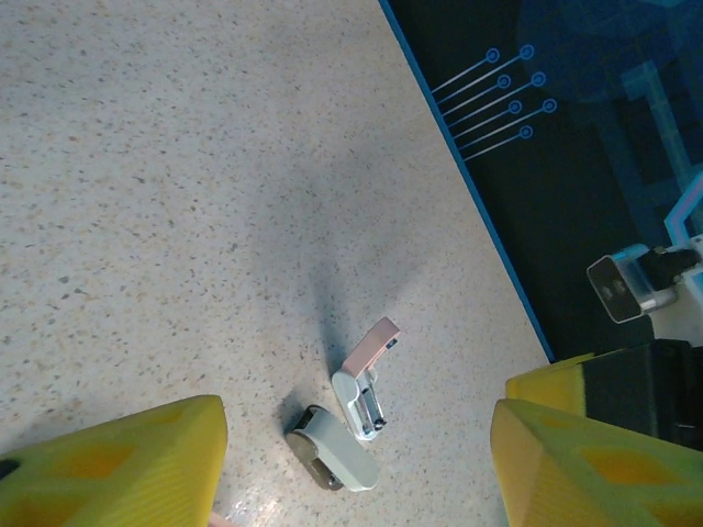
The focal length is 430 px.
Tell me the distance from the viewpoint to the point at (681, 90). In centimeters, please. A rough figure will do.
Its depth is about 48 cm.
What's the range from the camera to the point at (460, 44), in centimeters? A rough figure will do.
The camera is 58 cm from the point at (460, 44).
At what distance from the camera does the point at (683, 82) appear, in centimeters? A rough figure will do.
About 47 cm from the camera.
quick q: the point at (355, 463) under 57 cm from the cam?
yes
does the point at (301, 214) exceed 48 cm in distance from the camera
no
